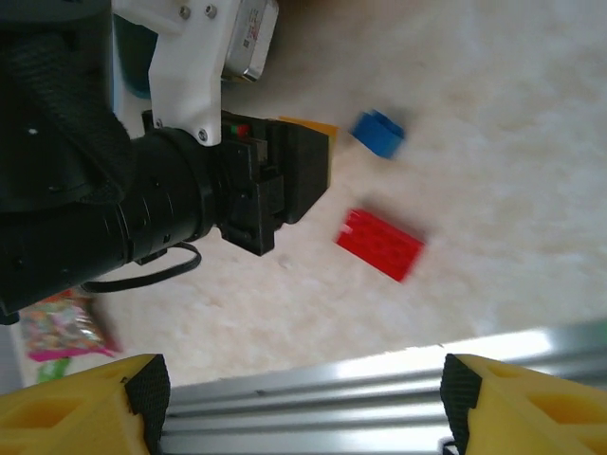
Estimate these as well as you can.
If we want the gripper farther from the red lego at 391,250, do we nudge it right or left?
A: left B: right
A
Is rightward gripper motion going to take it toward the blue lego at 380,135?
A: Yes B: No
A
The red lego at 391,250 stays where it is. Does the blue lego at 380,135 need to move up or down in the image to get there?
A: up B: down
B
